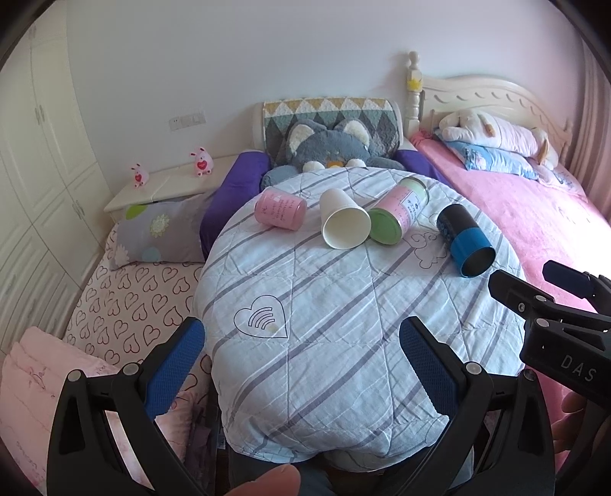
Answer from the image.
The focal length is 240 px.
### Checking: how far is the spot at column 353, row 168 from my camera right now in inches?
21.5

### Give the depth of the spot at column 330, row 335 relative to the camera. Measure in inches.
10.0

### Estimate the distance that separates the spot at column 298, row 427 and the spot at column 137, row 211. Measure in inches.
50.0

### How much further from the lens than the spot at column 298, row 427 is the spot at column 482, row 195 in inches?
19.7

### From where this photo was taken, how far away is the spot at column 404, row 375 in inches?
8.2

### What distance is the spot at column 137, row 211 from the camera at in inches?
40.6

